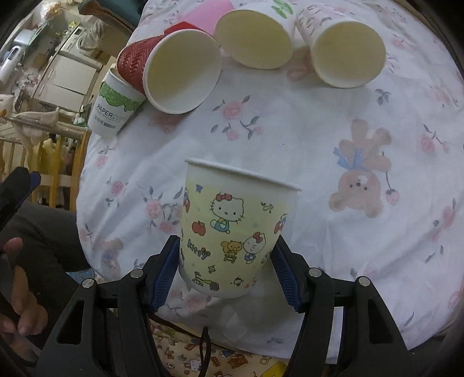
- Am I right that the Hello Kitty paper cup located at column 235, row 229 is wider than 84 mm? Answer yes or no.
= No.
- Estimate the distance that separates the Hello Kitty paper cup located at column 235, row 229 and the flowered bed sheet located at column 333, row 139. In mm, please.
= 104
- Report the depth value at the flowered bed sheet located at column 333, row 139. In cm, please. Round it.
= 11
